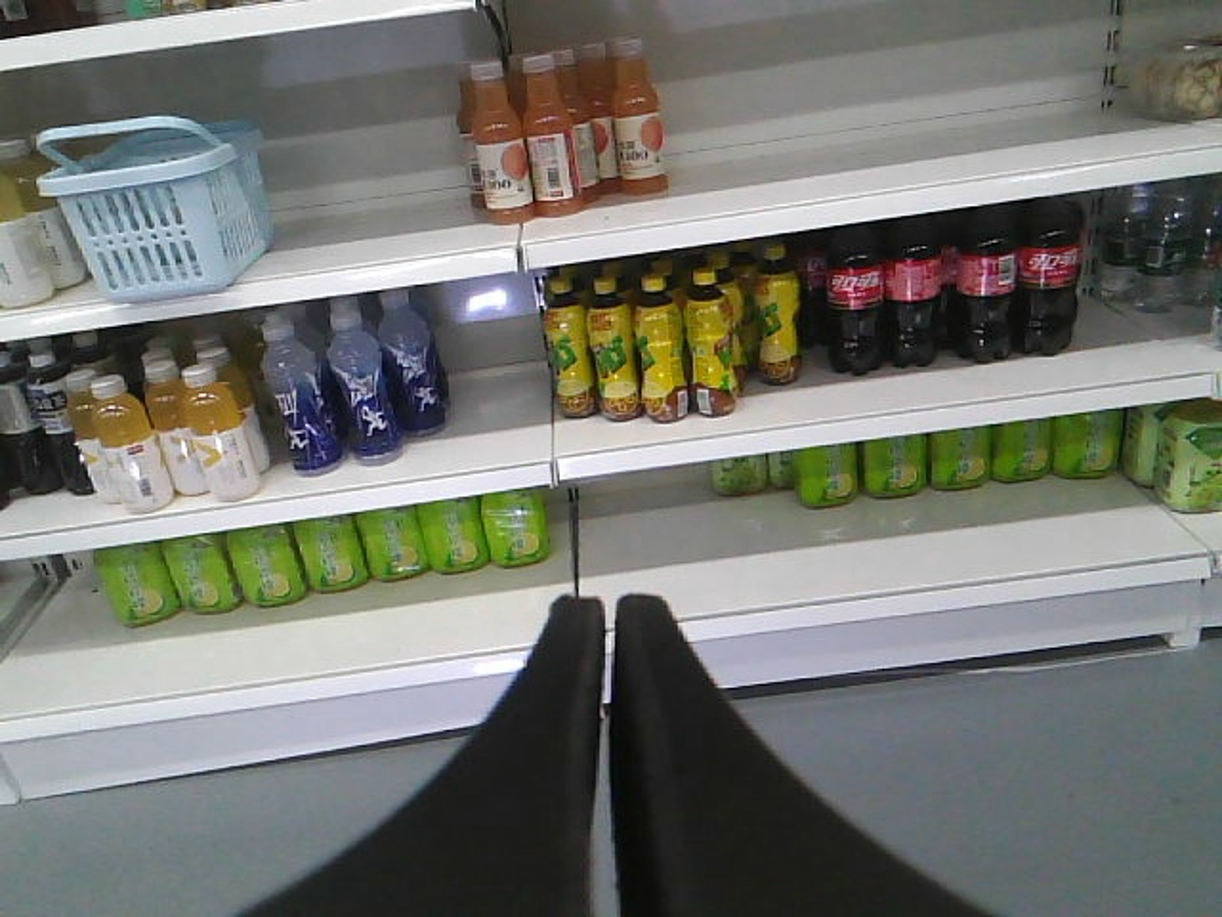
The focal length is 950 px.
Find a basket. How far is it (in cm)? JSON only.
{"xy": [163, 224], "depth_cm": 107.4}
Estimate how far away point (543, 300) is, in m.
1.347
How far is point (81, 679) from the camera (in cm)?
139.1
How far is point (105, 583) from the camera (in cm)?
145.1
